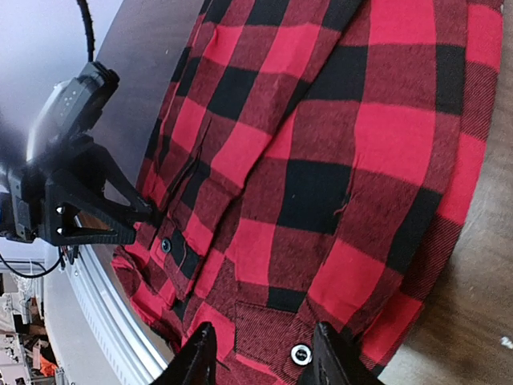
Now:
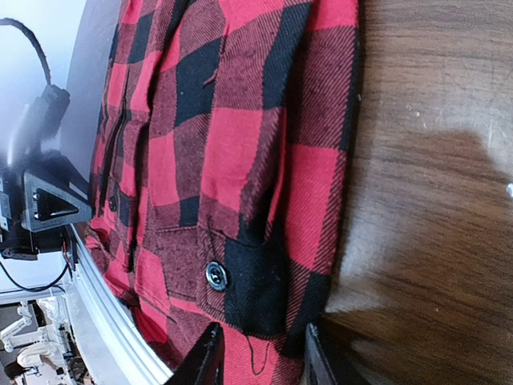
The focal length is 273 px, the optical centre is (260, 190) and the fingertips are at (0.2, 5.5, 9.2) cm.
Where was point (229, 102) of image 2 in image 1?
[355, 242]
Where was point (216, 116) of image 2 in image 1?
[339, 248]
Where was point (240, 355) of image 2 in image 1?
out of view
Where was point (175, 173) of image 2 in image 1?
[269, 263]
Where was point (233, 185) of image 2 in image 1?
[345, 306]
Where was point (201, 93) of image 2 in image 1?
[322, 213]
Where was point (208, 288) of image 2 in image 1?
[288, 360]
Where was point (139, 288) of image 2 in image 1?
[186, 330]
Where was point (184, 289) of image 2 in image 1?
[258, 353]
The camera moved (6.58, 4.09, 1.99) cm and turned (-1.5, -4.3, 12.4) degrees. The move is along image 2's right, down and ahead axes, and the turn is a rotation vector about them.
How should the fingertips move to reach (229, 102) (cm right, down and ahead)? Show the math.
Same point in image 1: (355, 242)
Lens distortion: small
Without the rotation = (355, 242) rotated by (1.5, 4.3, -12.4) degrees = (387, 212)
Disparity in x = 387 − 229 = 158 px
Pixels from centre = 387 − 260 = 127 px
Depth = (focal length × move right − pixels from centre × move ahead) / disparity = (273 × 6.58 − 127 × 1.99) / 158 = (1796.34 − 252.73) / 158 = 1543.61 / 158 = 9.8 cm
Right of the camera ≈ -1.2 cm
Down from the camera ≈ -3.3 cm
From the fingertips = (right, down, depth) − fingertips = (-1.2, -3.3, 9.8) − (0.2, 5.5, 9.2) = (-1.4, -8.8, 0.6) cm
Between the fingers? no
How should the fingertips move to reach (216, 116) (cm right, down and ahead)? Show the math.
Same point in image 1: (339, 248)
Lens distortion: small
Without the rotation = (339, 248) rotated by (1.5, 4.3, -12.4) degrees = (371, 221)
Disparity in x = 371 − 216 = 155 px
Pixels from centre = 371 − 260 = 111 px
Depth = (focal length × move right − pixels from centre × move ahead) / disparity = (273 × 6.58 − 111 × 1.99) / 155 = (1796.34 − 220.89) / 155 = 1575.45 / 155 = 10.2 cm
Right of the camera = (x − centre x) × depth / focal length = (216 − 260) × 10.2 / 273 = -1.6 cm
Down from the camera = (y − centre y) × depth / focal length = (116 − 190) × 10.2 / 273 = -2.8 cm
From the fingertips = (right, down, depth) − fingertips = (-1.6, -2.8, 10.2) − (0.2, 5.5, 9.2) = (-1.8, -8.3, 1.0) cm
Between the fingers? no
